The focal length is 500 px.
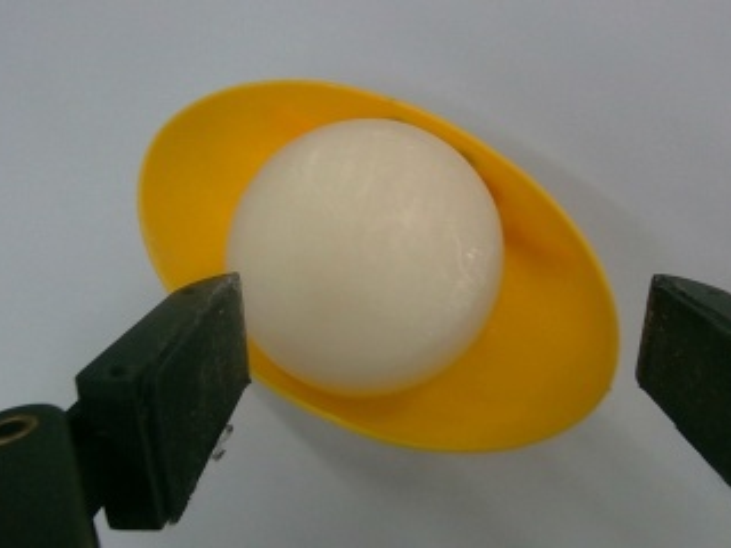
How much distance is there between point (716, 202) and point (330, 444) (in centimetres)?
14.8

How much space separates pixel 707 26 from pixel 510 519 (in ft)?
0.595

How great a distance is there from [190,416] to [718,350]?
0.262 feet

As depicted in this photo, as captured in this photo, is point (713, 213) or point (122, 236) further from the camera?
point (122, 236)

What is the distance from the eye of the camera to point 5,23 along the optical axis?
0.846ft

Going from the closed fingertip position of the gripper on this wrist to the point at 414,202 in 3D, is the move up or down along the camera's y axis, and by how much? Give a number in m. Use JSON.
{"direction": "up", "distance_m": 0.023}

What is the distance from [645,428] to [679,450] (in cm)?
1.1

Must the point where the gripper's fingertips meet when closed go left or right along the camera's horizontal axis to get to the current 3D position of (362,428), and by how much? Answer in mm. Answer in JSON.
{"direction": "left", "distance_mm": 18}

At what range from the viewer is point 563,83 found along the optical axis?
0.574ft

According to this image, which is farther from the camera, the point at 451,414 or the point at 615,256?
the point at 615,256

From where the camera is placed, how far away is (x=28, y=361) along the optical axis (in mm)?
196

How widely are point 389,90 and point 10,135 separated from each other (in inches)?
6.73

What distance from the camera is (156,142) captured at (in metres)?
0.140

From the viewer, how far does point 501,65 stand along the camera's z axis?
0.182 m

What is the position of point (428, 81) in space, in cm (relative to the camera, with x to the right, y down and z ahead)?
(2.4, -7.4, 18.8)

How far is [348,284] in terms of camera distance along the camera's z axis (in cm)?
11.1

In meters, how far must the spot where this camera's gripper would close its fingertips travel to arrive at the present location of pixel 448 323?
0.007

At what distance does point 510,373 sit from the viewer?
0.121 m

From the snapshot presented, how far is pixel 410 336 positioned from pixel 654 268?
0.316ft

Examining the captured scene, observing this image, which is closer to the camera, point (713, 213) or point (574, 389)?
point (574, 389)

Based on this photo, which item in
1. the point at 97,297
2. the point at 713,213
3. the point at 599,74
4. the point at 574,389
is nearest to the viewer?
the point at 574,389

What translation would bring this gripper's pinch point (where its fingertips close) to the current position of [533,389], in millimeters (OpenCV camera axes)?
(22, 21, 3)

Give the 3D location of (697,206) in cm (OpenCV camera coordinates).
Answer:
(10.9, -2.2, 15.4)

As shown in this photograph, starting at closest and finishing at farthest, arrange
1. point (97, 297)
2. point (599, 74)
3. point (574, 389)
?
point (574, 389), point (599, 74), point (97, 297)

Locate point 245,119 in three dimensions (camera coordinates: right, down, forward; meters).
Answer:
(-0.034, -0.044, 0.144)

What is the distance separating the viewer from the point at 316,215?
115 mm

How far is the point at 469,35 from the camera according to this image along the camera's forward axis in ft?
0.618
